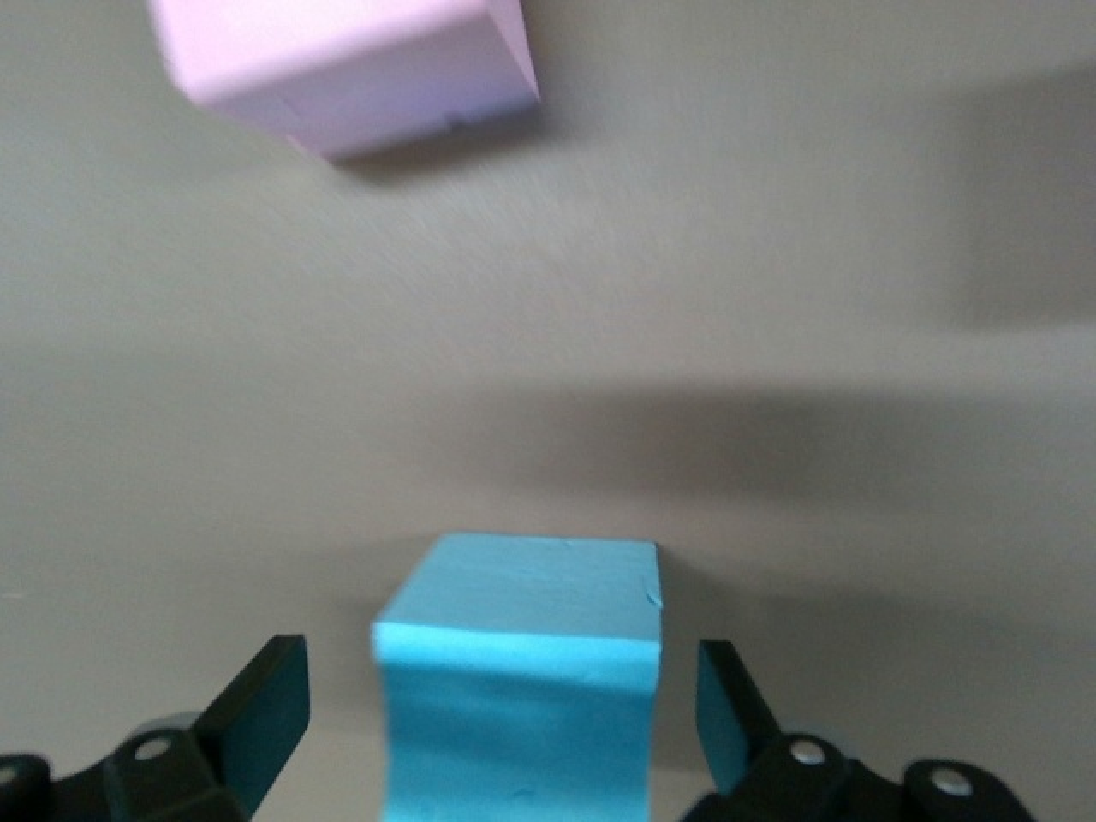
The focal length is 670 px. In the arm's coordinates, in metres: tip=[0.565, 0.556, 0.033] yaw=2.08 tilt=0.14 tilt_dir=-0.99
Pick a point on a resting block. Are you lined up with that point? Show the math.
Resting block: at (519, 643)
Where the gripper would land: (508, 654)
Gap right in the image ~ 0.006 m
Gap up in the image ~ 0.011 m
Image right, in the arm's axes = (cos(yaw), sin(yaw)) = (cos(2.08), sin(2.08)) = (-0.487, 0.873)
Image up, in the arm's axes = (-sin(yaw), cos(yaw)) = (-0.873, -0.487)
Move = gap right * image right + gap up * image up = 0.006 * (-0.487, 0.873) + 0.011 * (-0.873, -0.487) = (-0.013, 0.000) m
Target = tip + move = (0.565, 0.556) + (-0.013, 0.000) = (0.552, 0.556) m
Length of the move = sqrt((-0.013)**2 + 0.000**2) = 0.013 m
Lined up (within 0.02 m)? 0.013 < 0.02, so yes
